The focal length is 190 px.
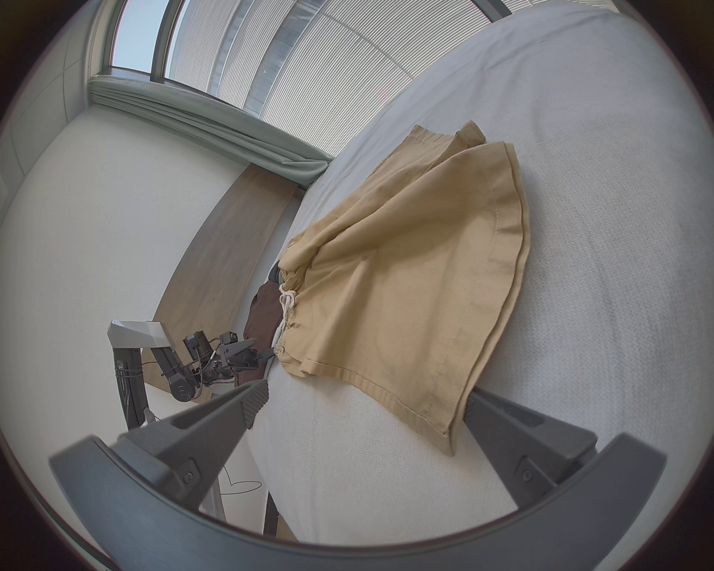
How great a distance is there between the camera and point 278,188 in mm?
1188

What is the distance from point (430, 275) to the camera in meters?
0.162

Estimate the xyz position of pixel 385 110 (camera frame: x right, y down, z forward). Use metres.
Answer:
(0.129, -0.739, 0.628)

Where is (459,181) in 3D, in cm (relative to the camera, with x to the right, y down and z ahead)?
(8.5, -8.5, 13.2)

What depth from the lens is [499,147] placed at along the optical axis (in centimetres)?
9.4

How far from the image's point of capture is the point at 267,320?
0.499 m

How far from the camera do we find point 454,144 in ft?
0.488

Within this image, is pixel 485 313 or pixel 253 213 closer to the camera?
pixel 485 313

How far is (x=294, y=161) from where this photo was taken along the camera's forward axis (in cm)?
106.8

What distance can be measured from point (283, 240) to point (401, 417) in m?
1.172

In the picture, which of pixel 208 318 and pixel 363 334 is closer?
pixel 363 334

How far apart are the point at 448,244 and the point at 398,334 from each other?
9.0cm

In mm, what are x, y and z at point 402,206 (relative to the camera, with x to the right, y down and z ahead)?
(46, -77, 175)

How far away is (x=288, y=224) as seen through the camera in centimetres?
116.8

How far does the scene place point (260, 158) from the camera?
1.011m

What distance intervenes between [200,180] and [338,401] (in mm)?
1438

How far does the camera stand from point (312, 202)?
0.833 m

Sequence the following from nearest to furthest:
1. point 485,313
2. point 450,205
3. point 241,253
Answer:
point 485,313, point 450,205, point 241,253

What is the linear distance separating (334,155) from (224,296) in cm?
113.5

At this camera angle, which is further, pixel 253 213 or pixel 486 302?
pixel 253 213

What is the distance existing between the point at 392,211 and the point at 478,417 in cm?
17.9

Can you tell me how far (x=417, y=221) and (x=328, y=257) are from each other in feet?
0.498

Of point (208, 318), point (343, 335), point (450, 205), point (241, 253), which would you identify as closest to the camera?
point (450, 205)
